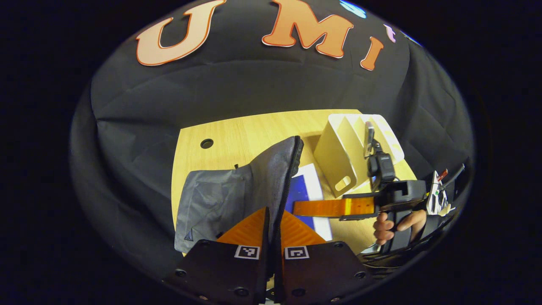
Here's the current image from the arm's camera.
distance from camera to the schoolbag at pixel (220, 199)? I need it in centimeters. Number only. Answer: 32.3
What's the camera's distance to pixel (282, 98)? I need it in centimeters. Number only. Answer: 54.1
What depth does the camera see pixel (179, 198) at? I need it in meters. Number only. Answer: 0.325
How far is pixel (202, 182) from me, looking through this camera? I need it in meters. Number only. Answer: 0.349
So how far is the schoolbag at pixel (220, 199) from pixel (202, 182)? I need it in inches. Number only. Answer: 3.2
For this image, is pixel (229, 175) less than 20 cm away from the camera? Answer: no
